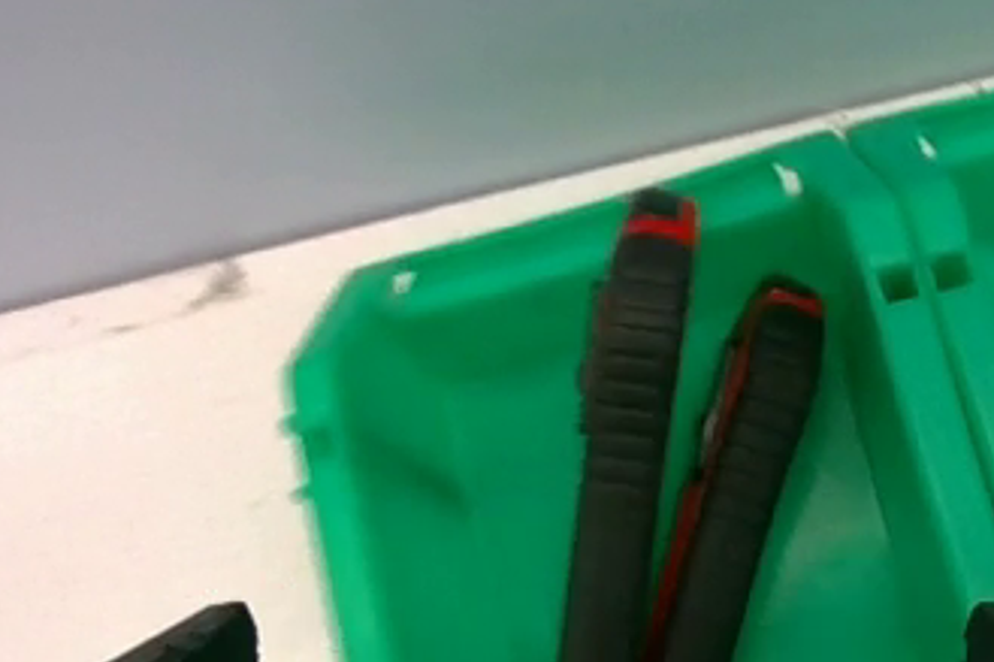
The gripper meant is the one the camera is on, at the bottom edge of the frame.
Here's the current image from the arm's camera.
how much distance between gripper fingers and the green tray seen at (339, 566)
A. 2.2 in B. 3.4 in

B

